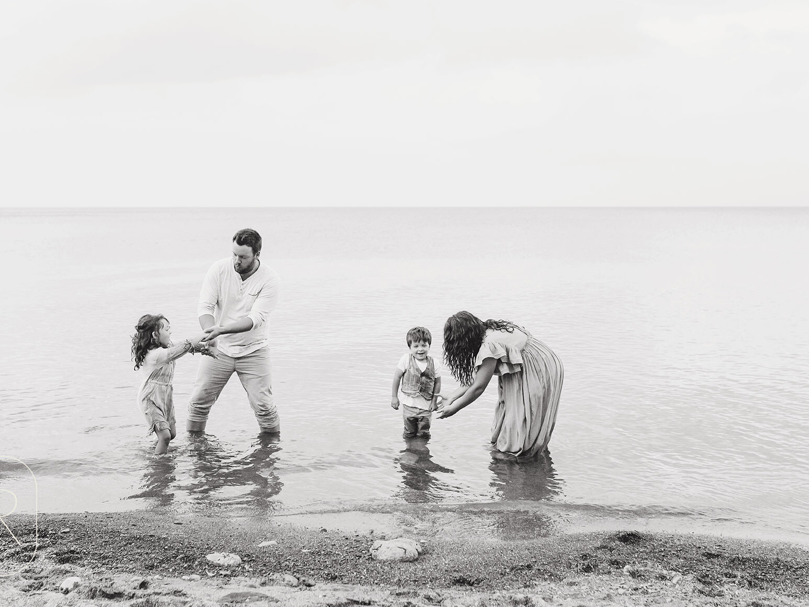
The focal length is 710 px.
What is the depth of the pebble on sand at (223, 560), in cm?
429.3
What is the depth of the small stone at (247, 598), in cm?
371.3
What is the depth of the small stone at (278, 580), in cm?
401.2
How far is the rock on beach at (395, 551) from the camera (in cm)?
443.0
